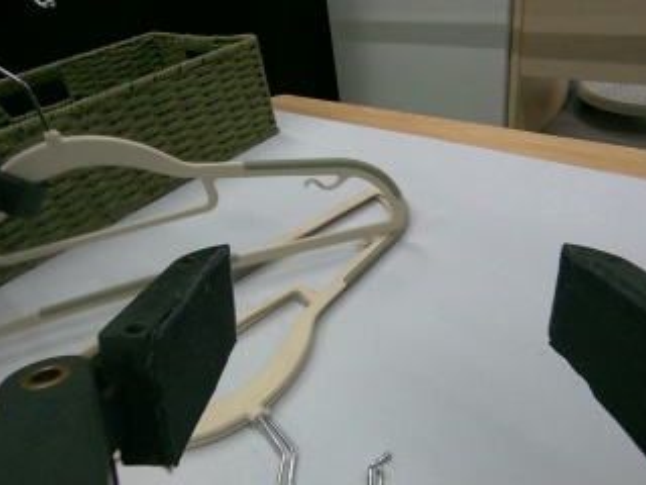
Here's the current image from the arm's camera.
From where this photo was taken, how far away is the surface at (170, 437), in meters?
0.072 m
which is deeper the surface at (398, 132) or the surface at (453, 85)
the surface at (453, 85)
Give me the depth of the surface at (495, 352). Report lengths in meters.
0.251 m
